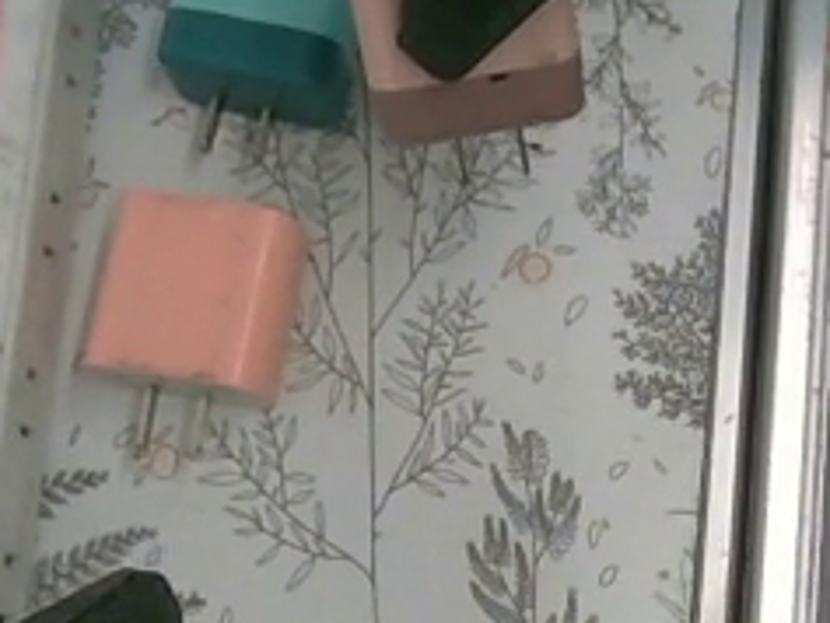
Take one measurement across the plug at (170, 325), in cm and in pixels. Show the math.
Physical span: about 4.3 cm
Endpoints: (92, 312), (286, 346)
Span in pixels = sqrt((286 - 92)^2 + (346 - 312)^2) = 197 px
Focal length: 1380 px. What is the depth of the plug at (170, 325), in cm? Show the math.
Distance from the camera = focal length * physical span / span in pixels = 1380 * 4.3 / 197 = 30.1 cm
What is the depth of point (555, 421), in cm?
32.7
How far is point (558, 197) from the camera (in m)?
0.34
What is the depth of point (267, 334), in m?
0.31
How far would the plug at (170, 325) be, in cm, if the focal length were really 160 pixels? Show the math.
Distance from the camera = focal length * physical span / span in pixels = 160 * 4.3 / 197 = 3.5 cm
